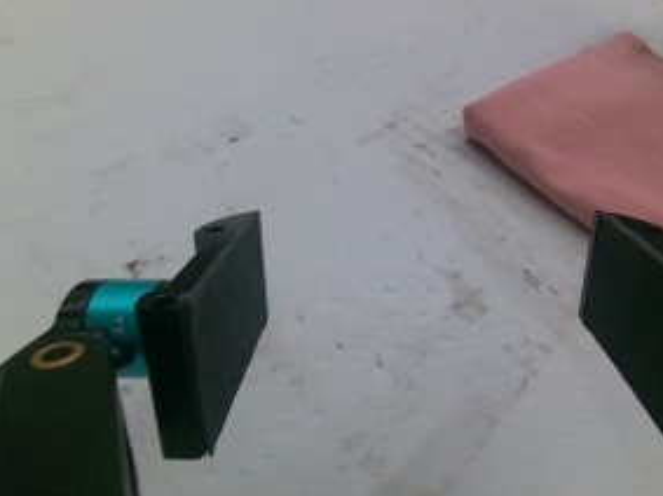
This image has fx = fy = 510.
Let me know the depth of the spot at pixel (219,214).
about 0.199 m

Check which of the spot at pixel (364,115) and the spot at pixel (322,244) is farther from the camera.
the spot at pixel (364,115)

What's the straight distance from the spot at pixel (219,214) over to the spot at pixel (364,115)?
about 0.095 m

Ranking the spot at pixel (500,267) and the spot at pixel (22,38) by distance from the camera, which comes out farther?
the spot at pixel (22,38)

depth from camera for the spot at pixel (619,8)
about 0.401 m

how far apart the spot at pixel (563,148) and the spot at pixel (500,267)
about 0.082 m

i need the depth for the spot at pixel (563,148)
about 0.237 m

